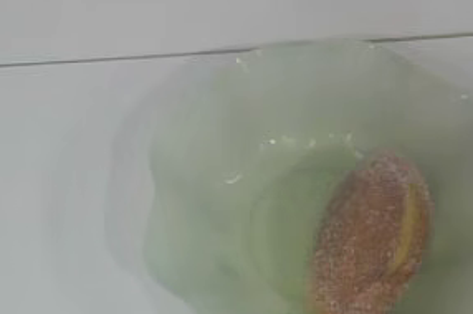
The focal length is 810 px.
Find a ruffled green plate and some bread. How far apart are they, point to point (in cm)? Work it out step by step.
Ruffled green plate: pixel (255, 146), depth: about 51.9 cm
Bread: pixel (372, 237), depth: about 44.8 cm
Gap across the image: about 8.3 cm
Depth gap = 51.9 - 44.8 = 7.1 cm
Total distance = sqrt(gap across the image^2 + depth gap^2) = sqrt(8.3^2 + 7.1^2) = 10.9 cm
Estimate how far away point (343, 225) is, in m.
0.451
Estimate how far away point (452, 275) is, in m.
0.481
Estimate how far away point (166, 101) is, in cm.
54.3
